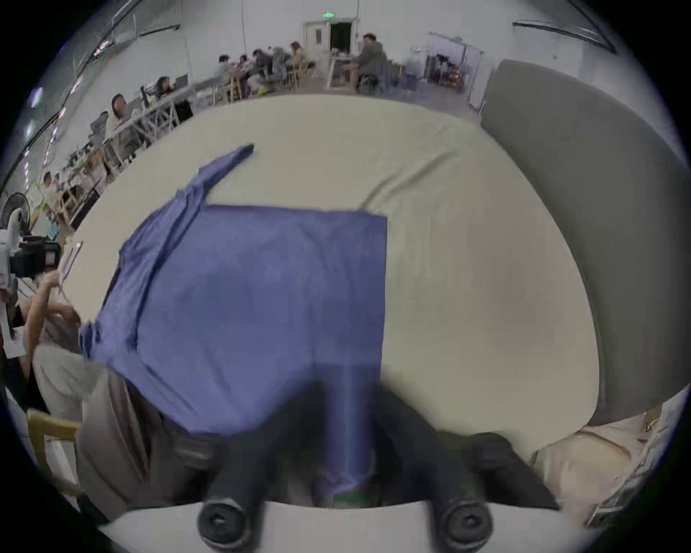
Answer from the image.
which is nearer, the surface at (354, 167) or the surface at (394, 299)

The surface at (394, 299).

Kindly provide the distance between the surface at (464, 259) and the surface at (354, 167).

30.8 cm.

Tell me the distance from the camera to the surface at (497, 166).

53.3 cm.

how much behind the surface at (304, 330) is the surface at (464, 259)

6.5 cm.

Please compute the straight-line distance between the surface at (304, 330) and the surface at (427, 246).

23.2 cm.

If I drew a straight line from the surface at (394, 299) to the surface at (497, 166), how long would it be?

69.8 cm.

